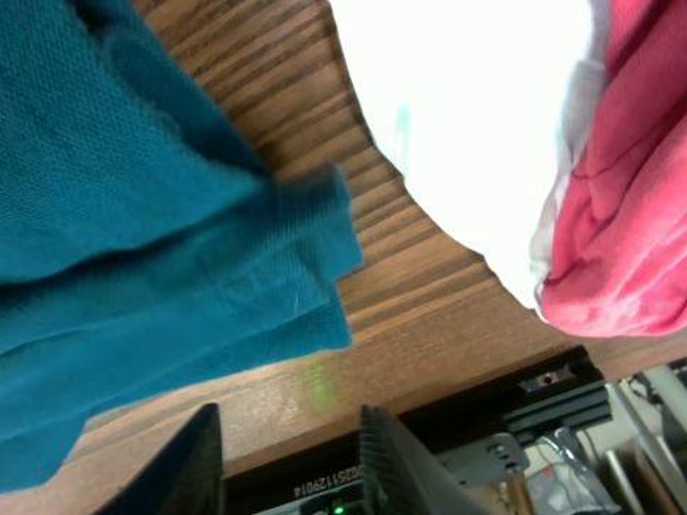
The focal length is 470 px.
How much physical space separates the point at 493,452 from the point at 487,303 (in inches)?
3.88

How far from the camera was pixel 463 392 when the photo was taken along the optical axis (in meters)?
0.256

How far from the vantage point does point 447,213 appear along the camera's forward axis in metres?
0.156

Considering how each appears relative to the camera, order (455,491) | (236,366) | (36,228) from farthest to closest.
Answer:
(236,366), (36,228), (455,491)

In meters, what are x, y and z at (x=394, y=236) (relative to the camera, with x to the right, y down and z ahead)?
(0.017, -0.007, 0.164)

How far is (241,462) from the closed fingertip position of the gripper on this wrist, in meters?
0.201

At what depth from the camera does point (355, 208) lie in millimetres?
151

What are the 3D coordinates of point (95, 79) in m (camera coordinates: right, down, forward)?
(-0.045, -0.032, 0.080)

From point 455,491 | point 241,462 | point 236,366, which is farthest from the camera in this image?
point 241,462

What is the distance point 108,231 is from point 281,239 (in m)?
0.043

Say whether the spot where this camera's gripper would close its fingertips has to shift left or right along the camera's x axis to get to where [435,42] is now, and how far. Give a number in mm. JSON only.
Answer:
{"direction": "right", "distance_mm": 31}

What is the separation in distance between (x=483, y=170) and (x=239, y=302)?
0.084 m

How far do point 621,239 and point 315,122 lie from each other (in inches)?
3.92

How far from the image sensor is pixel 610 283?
163mm

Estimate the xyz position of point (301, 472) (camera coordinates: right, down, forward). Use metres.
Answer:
(-0.025, 0.124, 0.265)

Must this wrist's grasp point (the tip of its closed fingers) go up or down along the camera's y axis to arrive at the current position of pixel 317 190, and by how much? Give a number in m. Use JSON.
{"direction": "up", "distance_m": 0.052}

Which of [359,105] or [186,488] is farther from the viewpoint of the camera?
[359,105]

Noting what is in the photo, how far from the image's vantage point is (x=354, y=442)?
0.864ft

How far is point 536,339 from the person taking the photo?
232 millimetres

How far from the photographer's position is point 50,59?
7.6 centimetres

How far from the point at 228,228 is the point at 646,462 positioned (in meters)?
2.705

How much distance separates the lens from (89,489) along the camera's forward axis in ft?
0.859

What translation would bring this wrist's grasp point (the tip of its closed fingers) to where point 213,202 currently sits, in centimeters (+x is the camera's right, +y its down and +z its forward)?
(-2.3, -4.8, 1.8)

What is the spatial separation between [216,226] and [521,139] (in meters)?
0.090

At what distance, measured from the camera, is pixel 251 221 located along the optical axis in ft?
0.400

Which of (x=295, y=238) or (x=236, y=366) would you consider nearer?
(x=295, y=238)

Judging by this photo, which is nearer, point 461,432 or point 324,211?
point 324,211
